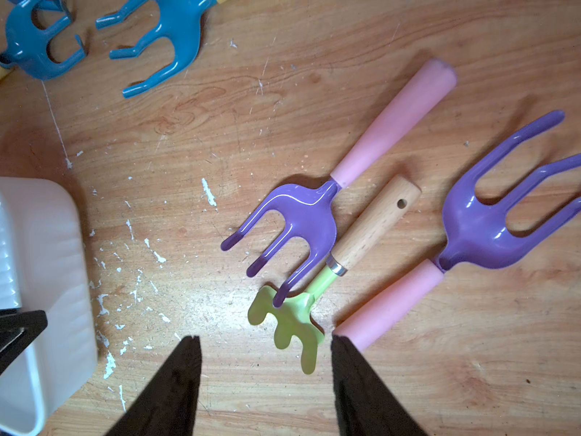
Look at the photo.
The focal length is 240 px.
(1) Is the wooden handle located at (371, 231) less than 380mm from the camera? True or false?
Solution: true
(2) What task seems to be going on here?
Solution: A gripper seems to be about to pick up or sort small garden hand tools on a table.
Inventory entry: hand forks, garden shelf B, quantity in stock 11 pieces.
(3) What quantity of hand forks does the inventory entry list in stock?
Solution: The entry lists 11 pieces in stock.
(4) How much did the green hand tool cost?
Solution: Can't tell from the photo
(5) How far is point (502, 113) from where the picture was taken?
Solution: Around 192mm.
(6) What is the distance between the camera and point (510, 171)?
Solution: Maybe 197mm.
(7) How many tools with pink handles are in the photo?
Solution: Two
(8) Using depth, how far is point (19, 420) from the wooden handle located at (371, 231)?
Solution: Just about 385mm.
